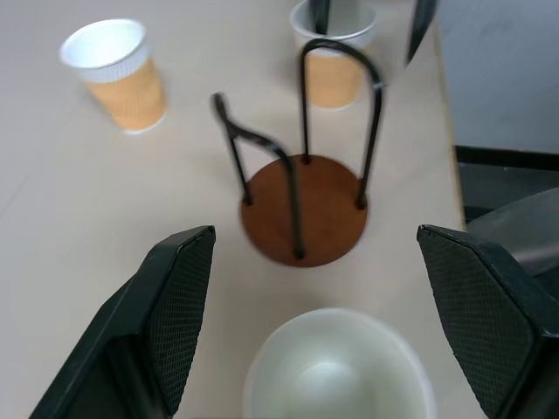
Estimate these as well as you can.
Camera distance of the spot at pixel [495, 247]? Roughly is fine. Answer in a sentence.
The depth is 76 mm.
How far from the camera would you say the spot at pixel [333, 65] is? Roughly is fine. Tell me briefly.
Close to 296 mm.
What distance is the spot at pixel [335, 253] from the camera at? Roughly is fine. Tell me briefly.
260 mm from the camera.
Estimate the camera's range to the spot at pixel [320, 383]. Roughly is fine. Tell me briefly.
Roughly 211 mm from the viewpoint.
